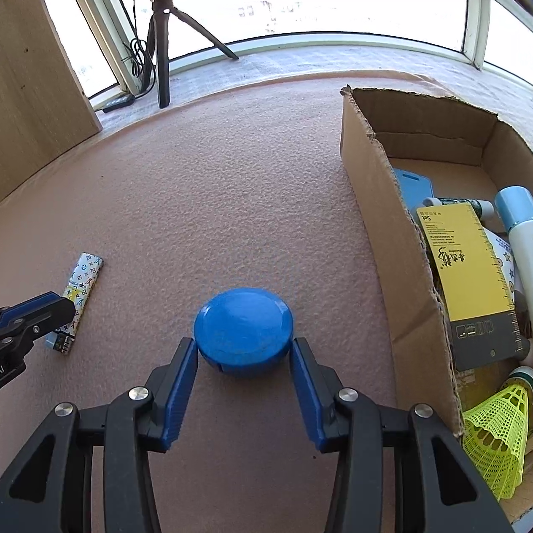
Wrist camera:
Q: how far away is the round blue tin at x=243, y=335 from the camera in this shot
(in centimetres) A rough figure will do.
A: 12
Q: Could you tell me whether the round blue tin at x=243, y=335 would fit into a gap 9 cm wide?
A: Yes
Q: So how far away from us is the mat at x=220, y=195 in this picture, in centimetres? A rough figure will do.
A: 19
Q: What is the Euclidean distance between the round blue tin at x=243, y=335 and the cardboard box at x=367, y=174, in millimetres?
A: 109
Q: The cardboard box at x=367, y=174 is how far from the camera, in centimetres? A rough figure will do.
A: 13
